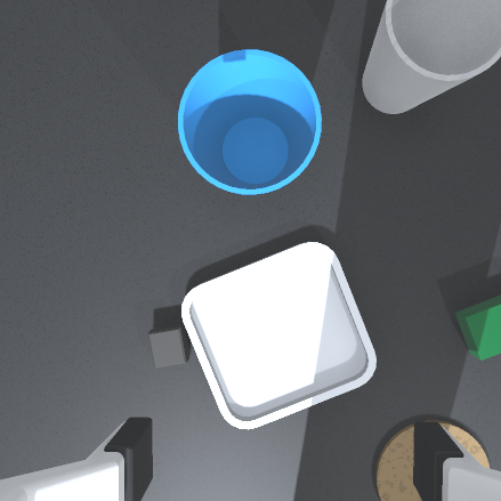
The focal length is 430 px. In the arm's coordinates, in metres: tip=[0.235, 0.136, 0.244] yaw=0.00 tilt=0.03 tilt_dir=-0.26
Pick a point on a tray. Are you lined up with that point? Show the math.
Tray: pixel (279, 334)
Spot straight below the gripper: (275, 314)
Error right in the image ~ 0.003 m
Error up in the image ~ -0.015 m
Image right, in the arm's axes = (cos(yaw), sin(yaw)) = (cos(0.00), sin(0.00)) = (1.000, 0.000)
Image up, in the arm's axes = (-sin(yaw), cos(yaw)) = (0.000, 1.000)
Move = error right * image right + error up * image up = 0.003 * (1.000, 0.000) + (-0.015) * (0.000, 1.000) = (0.003, -0.015) m
Target = tip + move = (0.235, 0.136) + (0.003, -0.015) = (0.238, 0.121) m
Distance to move = sqrt(0.003**2 + (-0.015)**2) = 0.015 m
Lined up (within 0.02 m)? 0.015 < 0.02, so yes
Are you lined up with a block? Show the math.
Block: pixel (169, 346)
Spot straight below the gripper: (275, 314)
Error right in the image ~ -0.080 m
Error up in the image ~ -0.021 m
Image right, in the arm's axes = (cos(yaw), sin(yaw)) = (cos(0.00), sin(0.00)) = (1.000, 0.000)
Image up, in the arm's axes = (-sin(yaw), cos(yaw)) = (0.000, 1.000)
Move = error right * image right + error up * image up = -0.080 * (1.000, 0.000) + (-0.021) * (0.000, 1.000) = (-0.080, -0.021) m
Target = tip + move = (0.235, 0.136) + (-0.080, -0.021) = (0.155, 0.115) m
Distance to move = sqrt((-0.080)**2 + (-0.021)**2) = 0.083 m
Lined up (within 0.02 m)? 0.083 >= 0.02, so no
